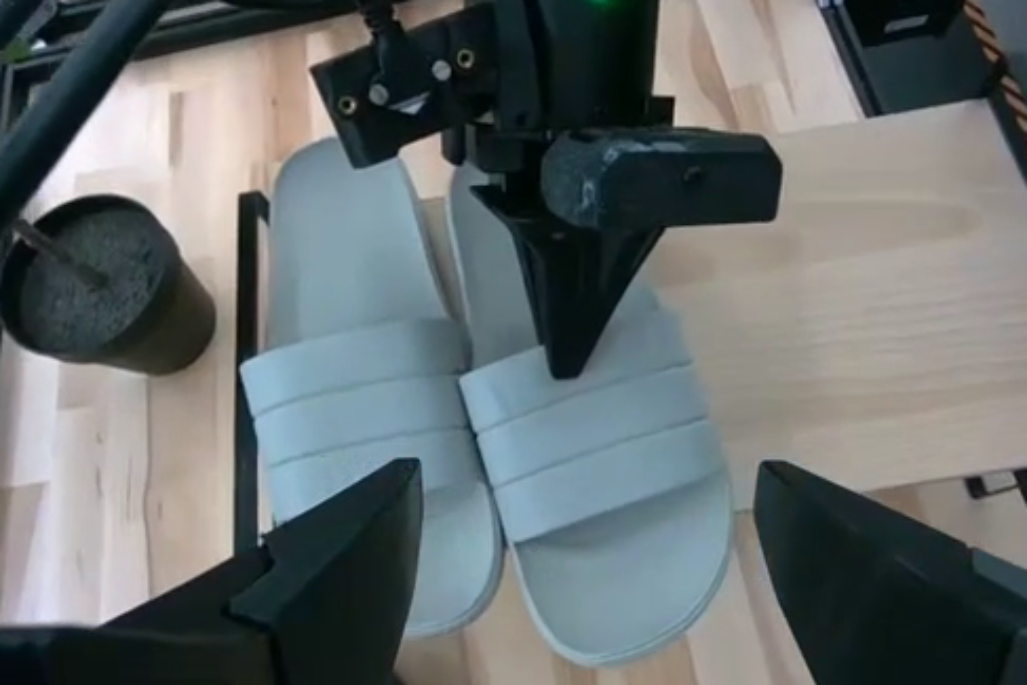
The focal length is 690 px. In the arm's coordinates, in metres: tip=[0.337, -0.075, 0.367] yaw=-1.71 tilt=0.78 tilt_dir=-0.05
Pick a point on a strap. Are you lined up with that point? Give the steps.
Strap: pixel (665, 460)
Spot straight below the gripper: (596, 601)
Offset right in the picture ≈ 0.028 m
Offset up in the picture ≈ 0.049 m
Picture right, in the arm's axes = (cos(yaw), sin(yaw)) = (cos(-1.71), sin(-1.71)) = (-0.139, -0.990)
Picture up, in the arm's axes = (-sin(yaw), cos(yaw)) = (0.990, -0.139)
Move = offset right × picture right + offset up × picture up = 0.028 × (-0.139, -0.990) + 0.049 × (0.990, -0.139) = (0.045, -0.035) m
Target = tip + move = (0.337, -0.075) + (0.045, -0.035) = (0.382, -0.110) m
Distance to move = √(0.045² + (-0.035)²) = 0.057 m
Lined up (within 0.02 m)? 0.057 ≥ 0.02, so no
